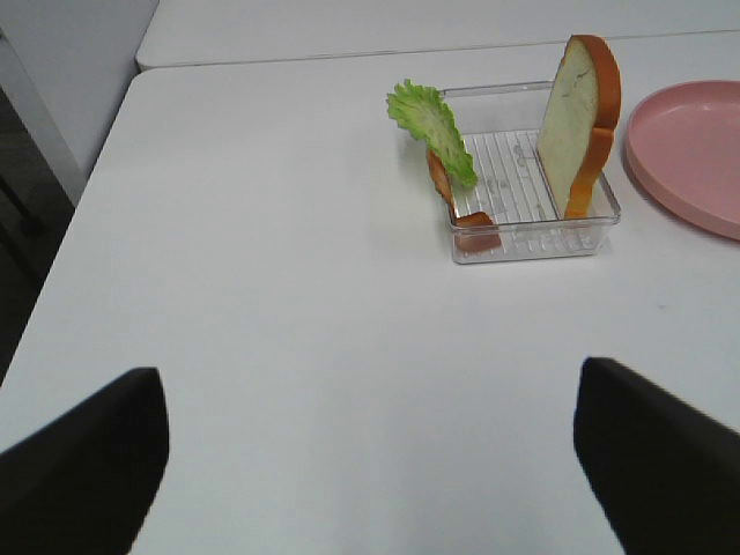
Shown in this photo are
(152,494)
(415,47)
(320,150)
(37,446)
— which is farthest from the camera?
(415,47)

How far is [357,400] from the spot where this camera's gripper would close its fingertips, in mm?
293

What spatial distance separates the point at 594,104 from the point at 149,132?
44.8 centimetres

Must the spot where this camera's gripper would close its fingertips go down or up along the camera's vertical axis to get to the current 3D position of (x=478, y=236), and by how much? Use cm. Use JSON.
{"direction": "up", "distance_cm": 4.5}

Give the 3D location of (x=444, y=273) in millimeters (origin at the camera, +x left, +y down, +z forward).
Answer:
(-64, 18, 475)

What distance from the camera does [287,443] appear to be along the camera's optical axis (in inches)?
15.20

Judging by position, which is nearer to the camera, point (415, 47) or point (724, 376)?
point (724, 376)

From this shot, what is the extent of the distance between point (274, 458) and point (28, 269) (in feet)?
4.23

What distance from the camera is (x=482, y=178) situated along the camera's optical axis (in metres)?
0.55

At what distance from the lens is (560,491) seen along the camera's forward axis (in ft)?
1.18

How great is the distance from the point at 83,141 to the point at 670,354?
22.98 inches

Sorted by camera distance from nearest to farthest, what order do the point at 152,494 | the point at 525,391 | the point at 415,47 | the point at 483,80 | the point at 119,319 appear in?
the point at 152,494, the point at 525,391, the point at 119,319, the point at 483,80, the point at 415,47

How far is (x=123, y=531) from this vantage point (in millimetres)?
101

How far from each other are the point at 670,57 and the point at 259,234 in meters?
0.52

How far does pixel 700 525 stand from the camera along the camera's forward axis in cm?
8.1

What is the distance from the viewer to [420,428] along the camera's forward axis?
389 millimetres

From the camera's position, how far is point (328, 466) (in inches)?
14.74

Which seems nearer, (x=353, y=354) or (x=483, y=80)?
(x=353, y=354)

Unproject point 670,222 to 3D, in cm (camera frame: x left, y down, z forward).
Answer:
(-26.3, -2.6, 50.1)

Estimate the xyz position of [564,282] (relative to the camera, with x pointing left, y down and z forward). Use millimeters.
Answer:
(-160, 25, 464)

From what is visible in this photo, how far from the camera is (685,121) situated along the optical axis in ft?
1.90

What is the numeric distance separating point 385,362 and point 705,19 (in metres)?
0.63

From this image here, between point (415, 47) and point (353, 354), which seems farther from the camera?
point (415, 47)

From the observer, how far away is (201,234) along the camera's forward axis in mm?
516

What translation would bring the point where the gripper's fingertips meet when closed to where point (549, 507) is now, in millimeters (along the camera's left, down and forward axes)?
(-112, 124, 232)

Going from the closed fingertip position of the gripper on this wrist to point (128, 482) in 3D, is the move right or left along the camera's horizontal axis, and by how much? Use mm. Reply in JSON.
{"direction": "left", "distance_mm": 42}

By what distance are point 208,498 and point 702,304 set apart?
386 millimetres
